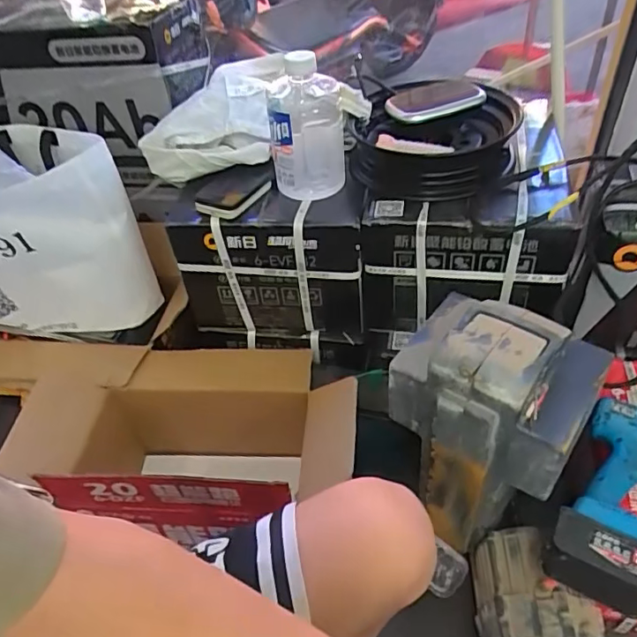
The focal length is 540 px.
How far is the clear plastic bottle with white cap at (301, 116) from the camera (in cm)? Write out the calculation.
Edge pixels: (299, 50), (313, 200)
Actual size ≈ 20.2 cm
Size in pixels = √((313 − 299)² + (200 − 50)²) = 151 px
Depth = focal length × actual size / size in pixels = 540 × 20.2 / 151 = 72.2 cm
